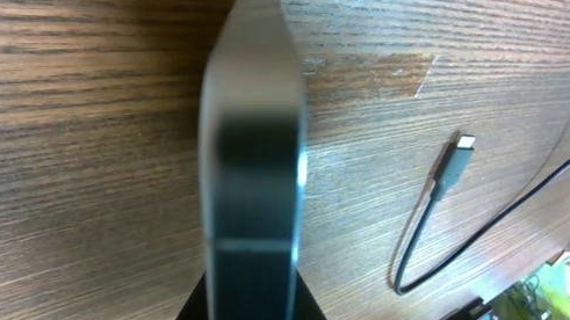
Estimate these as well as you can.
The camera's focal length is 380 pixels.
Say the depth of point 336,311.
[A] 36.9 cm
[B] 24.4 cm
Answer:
B
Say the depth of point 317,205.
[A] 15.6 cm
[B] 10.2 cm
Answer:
A
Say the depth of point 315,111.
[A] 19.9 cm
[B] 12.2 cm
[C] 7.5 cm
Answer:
B
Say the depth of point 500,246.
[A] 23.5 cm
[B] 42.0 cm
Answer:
B
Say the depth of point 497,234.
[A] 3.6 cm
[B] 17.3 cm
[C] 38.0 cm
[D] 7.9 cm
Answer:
C
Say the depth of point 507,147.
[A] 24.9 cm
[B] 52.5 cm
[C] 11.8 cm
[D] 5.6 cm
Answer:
A
